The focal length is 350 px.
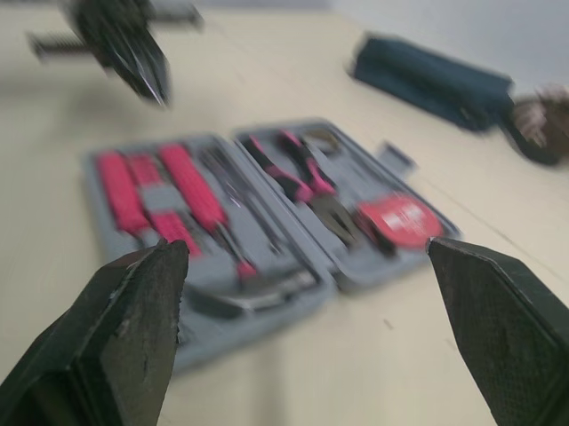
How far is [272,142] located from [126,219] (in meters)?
0.168

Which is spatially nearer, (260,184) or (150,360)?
(150,360)

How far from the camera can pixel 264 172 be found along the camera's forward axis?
294 millimetres

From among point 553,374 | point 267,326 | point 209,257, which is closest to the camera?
point 553,374

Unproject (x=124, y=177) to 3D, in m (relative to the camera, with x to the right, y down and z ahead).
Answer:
(-0.118, -0.028, 0.260)

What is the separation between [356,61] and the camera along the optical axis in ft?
1.811

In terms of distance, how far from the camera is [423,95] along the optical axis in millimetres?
502

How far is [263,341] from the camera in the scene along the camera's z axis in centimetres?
19.7

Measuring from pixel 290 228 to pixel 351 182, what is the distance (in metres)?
0.097

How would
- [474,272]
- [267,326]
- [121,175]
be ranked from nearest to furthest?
1. [474,272]
2. [267,326]
3. [121,175]

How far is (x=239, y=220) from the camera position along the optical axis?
0.252 metres

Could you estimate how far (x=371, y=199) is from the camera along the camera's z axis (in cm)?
30.0

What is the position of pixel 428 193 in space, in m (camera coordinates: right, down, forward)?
(0.145, -0.021, 0.343)

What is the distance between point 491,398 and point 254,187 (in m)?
0.222

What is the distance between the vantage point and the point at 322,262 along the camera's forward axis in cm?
22.8

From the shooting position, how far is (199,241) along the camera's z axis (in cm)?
23.5

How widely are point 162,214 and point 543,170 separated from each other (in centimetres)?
45.8

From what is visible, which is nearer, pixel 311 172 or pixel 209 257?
pixel 209 257

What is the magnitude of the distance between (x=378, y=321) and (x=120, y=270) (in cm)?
18.5

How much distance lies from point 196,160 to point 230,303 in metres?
0.150

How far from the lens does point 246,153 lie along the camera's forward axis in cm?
31.1

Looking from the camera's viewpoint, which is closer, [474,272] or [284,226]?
[474,272]

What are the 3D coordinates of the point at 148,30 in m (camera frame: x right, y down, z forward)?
(-0.100, -0.138, 0.259)
